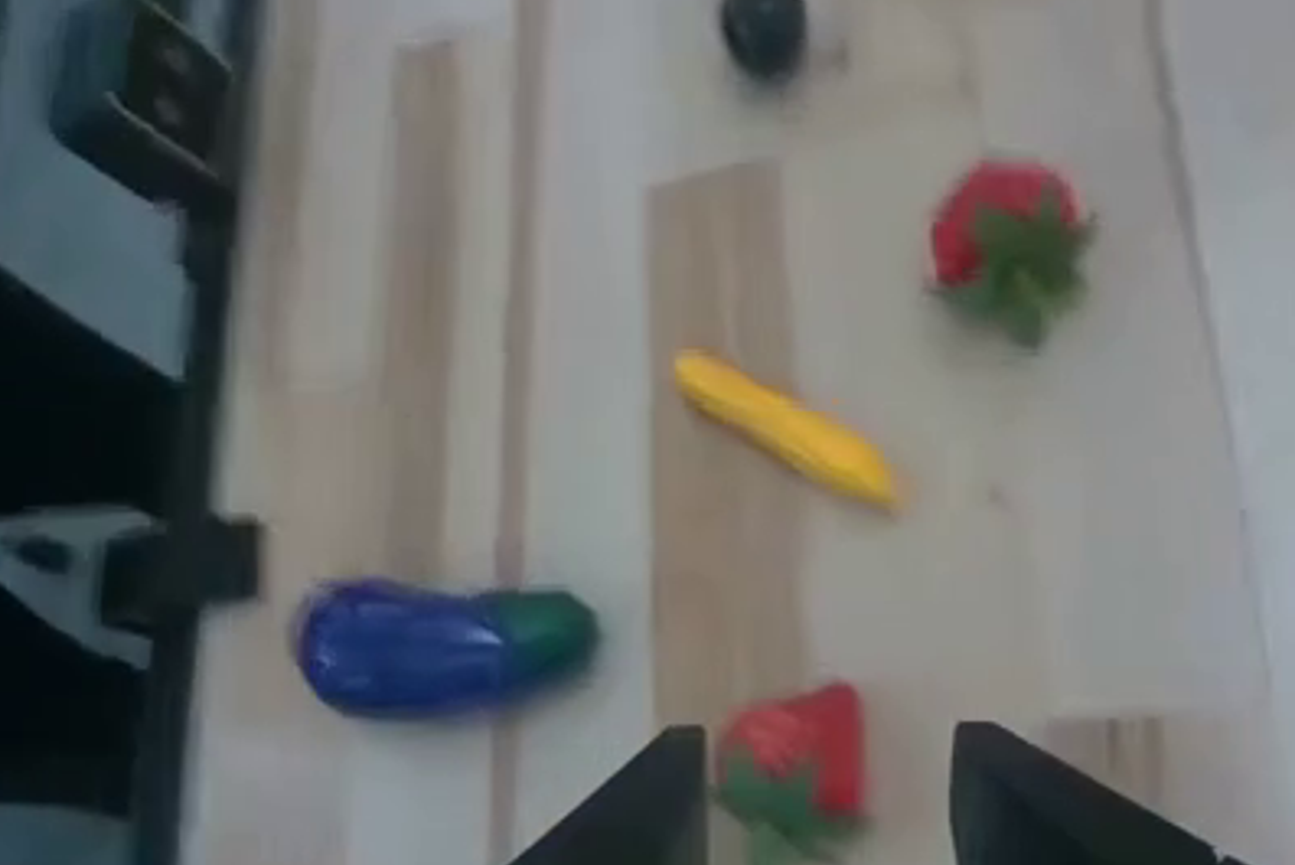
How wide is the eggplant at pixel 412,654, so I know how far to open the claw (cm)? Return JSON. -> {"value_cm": 2.8}
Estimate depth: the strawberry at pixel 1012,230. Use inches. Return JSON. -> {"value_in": 8.7}
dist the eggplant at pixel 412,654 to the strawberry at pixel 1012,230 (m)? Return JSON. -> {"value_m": 0.163}
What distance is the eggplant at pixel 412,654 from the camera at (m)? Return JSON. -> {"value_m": 0.248}
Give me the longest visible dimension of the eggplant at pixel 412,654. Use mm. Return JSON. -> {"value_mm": 72}
